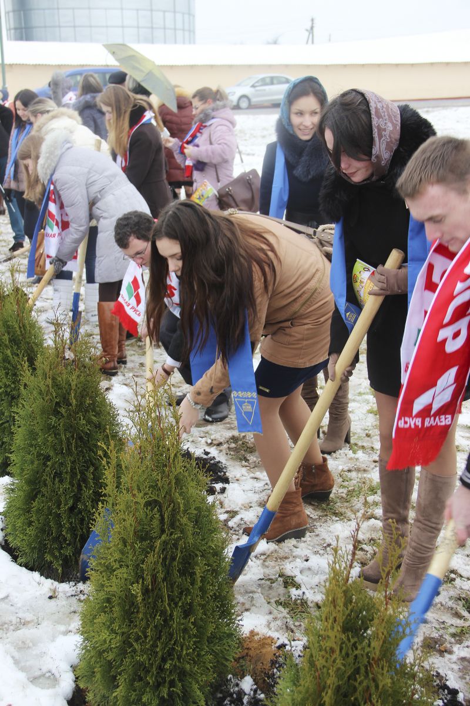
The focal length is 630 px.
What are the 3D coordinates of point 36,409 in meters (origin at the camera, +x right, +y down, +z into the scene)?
(-0.83, 0.24, 2.62)

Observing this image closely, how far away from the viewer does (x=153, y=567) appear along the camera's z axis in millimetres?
1804

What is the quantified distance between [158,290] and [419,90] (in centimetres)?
2761

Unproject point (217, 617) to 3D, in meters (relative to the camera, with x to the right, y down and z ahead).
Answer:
(-0.05, 0.84, 2.00)

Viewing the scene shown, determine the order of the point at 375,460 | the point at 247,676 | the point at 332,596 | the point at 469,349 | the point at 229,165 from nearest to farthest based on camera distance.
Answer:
the point at 332,596, the point at 469,349, the point at 247,676, the point at 375,460, the point at 229,165

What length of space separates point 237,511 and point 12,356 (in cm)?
144

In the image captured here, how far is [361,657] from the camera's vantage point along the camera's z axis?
1464mm

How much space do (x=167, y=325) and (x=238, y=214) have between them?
84 centimetres

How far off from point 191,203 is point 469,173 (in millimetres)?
1063

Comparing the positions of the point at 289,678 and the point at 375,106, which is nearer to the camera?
the point at 289,678

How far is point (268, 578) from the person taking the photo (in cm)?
281

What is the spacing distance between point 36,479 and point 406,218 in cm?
185

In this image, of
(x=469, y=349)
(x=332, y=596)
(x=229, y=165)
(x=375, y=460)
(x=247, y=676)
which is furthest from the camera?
(x=229, y=165)

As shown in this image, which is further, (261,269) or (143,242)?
(143,242)

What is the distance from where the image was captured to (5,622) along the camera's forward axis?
2502 millimetres

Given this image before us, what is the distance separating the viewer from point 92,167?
15.5 ft

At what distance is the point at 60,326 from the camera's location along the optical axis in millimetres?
2873

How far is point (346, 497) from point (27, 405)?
1.76 meters

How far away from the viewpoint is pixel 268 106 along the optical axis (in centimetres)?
2484

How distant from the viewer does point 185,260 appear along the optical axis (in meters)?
2.36

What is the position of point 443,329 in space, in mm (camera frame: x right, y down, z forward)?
(574, -64, 1736)

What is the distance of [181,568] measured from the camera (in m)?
1.89

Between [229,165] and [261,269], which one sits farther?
[229,165]
